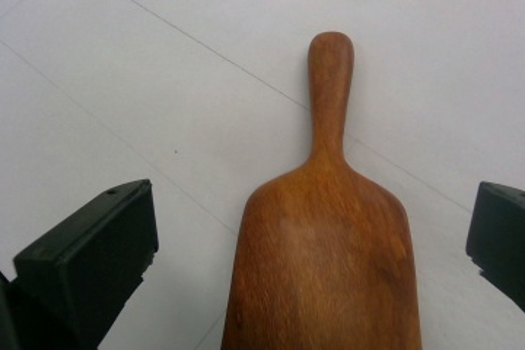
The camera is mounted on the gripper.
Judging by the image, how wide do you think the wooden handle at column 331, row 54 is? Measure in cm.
2.2 centimeters.
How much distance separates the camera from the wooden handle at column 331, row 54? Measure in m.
0.200 meters.
